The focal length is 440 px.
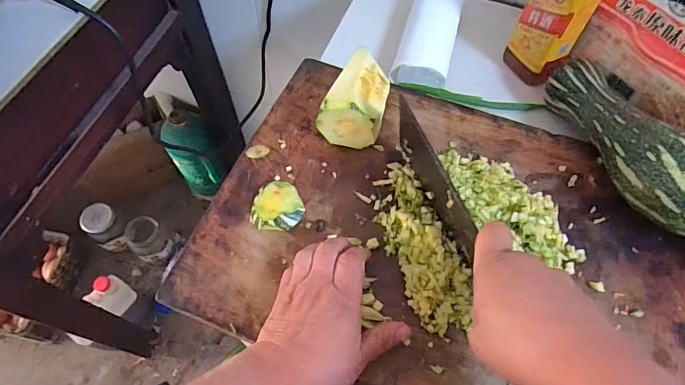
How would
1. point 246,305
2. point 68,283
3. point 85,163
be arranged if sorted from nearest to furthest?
point 246,305
point 85,163
point 68,283

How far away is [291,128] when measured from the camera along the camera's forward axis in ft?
1.53

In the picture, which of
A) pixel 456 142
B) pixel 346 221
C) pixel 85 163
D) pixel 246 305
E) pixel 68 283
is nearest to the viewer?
pixel 246 305

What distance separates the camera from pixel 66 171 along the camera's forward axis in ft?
2.19

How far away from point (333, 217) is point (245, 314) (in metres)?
0.12

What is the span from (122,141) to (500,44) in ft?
3.44

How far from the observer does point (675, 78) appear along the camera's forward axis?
43.1 centimetres

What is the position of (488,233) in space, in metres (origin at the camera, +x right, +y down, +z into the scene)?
(0.102, 0.029, 0.309)

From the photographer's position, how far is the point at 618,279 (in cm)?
39.5

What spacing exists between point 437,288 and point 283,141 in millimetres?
213

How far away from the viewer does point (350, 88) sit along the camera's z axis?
16.49 inches

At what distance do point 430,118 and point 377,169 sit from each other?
0.288 ft

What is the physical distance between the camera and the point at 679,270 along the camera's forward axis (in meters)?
0.40

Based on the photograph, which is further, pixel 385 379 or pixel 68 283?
pixel 68 283

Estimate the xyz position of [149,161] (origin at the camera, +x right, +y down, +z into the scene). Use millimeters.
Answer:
(-566, -90, 1296)

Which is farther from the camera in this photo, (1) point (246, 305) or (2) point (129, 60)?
(2) point (129, 60)

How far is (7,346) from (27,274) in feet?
2.50

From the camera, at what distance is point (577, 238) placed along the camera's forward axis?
418 millimetres

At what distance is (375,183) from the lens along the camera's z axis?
1.443 ft

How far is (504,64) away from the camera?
55.4cm

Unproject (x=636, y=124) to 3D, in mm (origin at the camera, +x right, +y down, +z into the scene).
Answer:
(271, -62, 406)

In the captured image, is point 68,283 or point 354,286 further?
point 68,283

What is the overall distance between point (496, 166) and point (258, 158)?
0.24m
